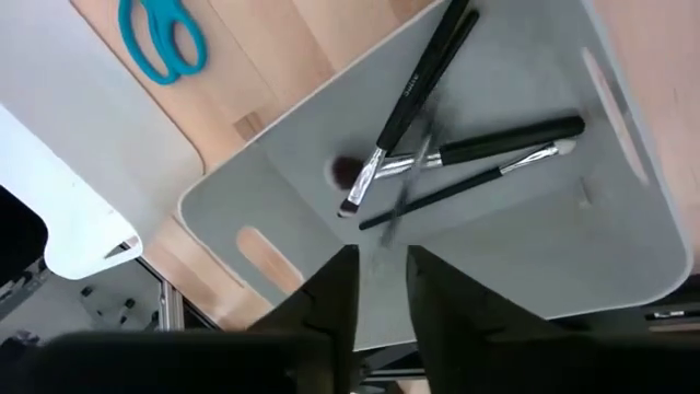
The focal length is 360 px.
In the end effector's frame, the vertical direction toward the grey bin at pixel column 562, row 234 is down.
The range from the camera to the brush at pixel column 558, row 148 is 18.7 centimetres.
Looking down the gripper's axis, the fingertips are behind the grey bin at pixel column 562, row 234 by 6.8 centimetres.
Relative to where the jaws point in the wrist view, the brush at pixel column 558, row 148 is 1.5 centimetres up.
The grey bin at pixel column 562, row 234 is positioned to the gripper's right.
